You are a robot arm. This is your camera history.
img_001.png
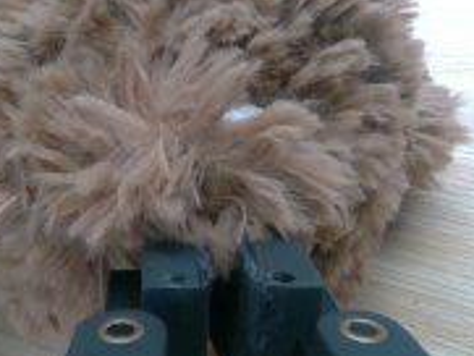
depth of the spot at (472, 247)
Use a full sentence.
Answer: The range from the camera to the spot at (472, 247) is 17.6 cm.
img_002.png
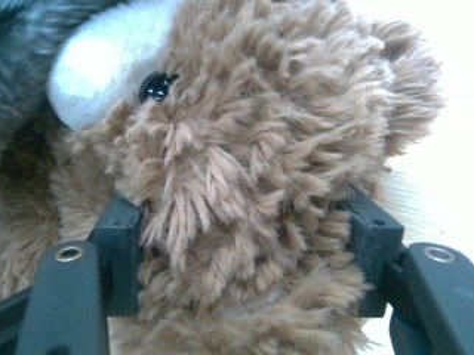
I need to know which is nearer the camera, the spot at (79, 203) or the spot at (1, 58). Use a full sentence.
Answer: Of the spot at (79, 203) and the spot at (1, 58), nearest the camera position is the spot at (1, 58).
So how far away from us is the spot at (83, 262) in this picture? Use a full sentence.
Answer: Looking through the camera, the spot at (83, 262) is about 6.2 cm away.
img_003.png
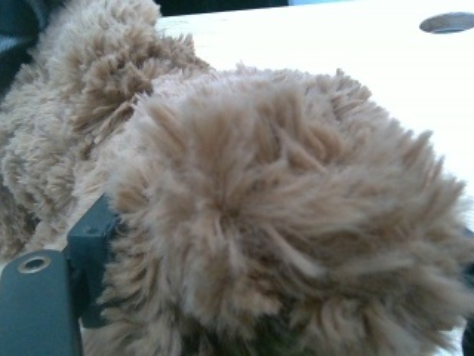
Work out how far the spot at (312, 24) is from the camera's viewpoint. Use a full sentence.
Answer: From where the picture was taken, the spot at (312, 24) is about 41.7 cm away.
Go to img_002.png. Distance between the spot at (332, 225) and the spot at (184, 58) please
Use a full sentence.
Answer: The straight-line distance between the spot at (332, 225) and the spot at (184, 58) is 5.5 cm.
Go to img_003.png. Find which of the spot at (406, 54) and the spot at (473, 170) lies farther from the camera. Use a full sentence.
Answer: Seen from the camera, of the spot at (406, 54) and the spot at (473, 170) the further one is the spot at (406, 54).
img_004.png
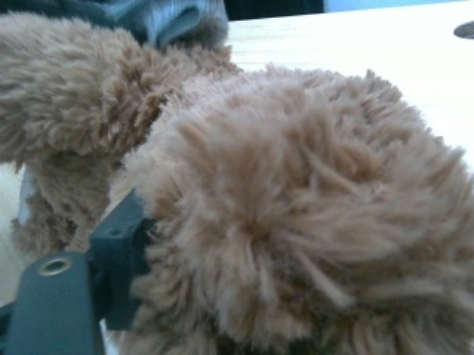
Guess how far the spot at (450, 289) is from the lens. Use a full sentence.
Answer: The spot at (450, 289) is at a depth of 5.9 cm.
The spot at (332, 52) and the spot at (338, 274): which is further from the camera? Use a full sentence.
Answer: Of the spot at (332, 52) and the spot at (338, 274), the more distant from the viewpoint is the spot at (332, 52).
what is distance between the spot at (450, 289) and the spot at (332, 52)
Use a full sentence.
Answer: The distance of the spot at (450, 289) from the spot at (332, 52) is about 35.9 cm.
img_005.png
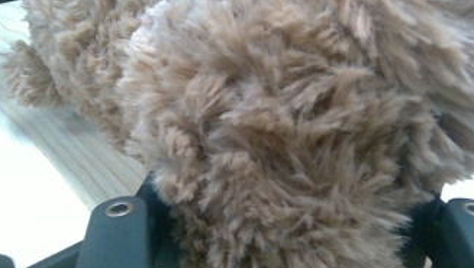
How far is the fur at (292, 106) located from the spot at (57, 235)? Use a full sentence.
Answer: Measured point to point, the fur at (292, 106) and the spot at (57, 235) are 14.4 cm apart.
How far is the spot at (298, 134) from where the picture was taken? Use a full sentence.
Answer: From the look of it, the spot at (298, 134) is 6.3 cm from the camera.
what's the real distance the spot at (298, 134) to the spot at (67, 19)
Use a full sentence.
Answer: Taking depth into account, the spot at (298, 134) and the spot at (67, 19) are 13.6 cm apart.
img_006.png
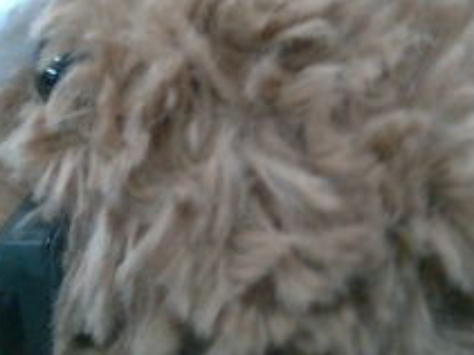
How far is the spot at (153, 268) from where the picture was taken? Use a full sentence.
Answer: The distance between the camera and the spot at (153, 268) comes out to 6.8 cm.
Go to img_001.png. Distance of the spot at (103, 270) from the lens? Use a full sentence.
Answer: In camera coordinates, the spot at (103, 270) has a depth of 9.2 cm.
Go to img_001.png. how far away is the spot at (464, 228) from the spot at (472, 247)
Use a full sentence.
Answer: A straight line from the spot at (472, 247) to the spot at (464, 228) would be 0.7 cm long.
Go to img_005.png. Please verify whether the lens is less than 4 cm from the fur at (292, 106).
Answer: no
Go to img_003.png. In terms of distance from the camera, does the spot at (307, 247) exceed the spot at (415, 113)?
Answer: no
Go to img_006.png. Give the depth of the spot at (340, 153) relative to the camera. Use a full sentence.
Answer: From the look of it, the spot at (340, 153) is 6.6 cm from the camera.
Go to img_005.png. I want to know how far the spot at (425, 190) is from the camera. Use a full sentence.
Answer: Seen from the camera, the spot at (425, 190) lies at a depth of 6.8 cm.
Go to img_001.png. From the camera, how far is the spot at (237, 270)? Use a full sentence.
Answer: The spot at (237, 270) sits 8.7 cm from the camera.
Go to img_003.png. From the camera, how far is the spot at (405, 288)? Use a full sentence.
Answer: The camera sees the spot at (405, 288) at a depth of 6.2 cm.
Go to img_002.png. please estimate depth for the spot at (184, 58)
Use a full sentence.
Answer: From the look of it, the spot at (184, 58) is 7.9 cm from the camera.
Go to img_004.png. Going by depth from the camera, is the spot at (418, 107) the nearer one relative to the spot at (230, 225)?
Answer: no
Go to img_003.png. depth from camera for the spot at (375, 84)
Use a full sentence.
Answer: Relative to the camera, the spot at (375, 84) sits at a depth of 27.4 cm.
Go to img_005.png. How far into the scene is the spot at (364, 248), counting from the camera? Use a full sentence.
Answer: Relative to the camera, the spot at (364, 248) sits at a depth of 6.6 cm.
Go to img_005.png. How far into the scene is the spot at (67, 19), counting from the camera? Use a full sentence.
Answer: The image puts the spot at (67, 19) at a depth of 14.9 cm.
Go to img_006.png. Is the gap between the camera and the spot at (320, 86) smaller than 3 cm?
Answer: no
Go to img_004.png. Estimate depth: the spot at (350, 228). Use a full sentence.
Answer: Looking through the camera, the spot at (350, 228) is about 6.1 cm away.
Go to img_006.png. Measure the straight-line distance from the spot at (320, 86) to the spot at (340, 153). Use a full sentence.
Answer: A straight line from the spot at (320, 86) to the spot at (340, 153) would be 0.9 cm long.
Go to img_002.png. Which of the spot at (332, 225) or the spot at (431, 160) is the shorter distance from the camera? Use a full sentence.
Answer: The spot at (332, 225) and the spot at (431, 160) differ in depth, and the closer of them is the spot at (332, 225).
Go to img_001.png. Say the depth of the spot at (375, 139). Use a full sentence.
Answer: From the lens, the spot at (375, 139) is about 10.9 cm away.
